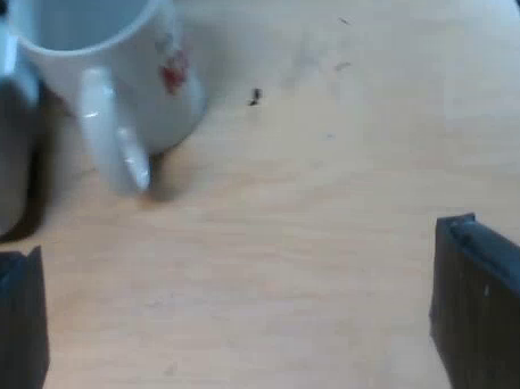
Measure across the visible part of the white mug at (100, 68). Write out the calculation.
Physical span ≈ 7.2 cm
Edges: (59, 95), (177, 21)
Span in pixels = √((177 − 59)² + (95 − 21)²) = 139 px
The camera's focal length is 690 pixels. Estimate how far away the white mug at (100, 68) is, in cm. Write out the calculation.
Distance from the camera = focal length × physical span ÷ span in pixels = 690 × 7.2 ÷ 139 = 35.7 cm
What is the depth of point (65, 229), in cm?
38.7
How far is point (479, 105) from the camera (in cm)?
38.1
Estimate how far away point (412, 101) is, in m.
0.391
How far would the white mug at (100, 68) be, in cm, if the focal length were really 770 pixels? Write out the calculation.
Distance from the camera = focal length × physical span ÷ span in pixels = 770 × 7.2 ÷ 139 = 39.9 cm
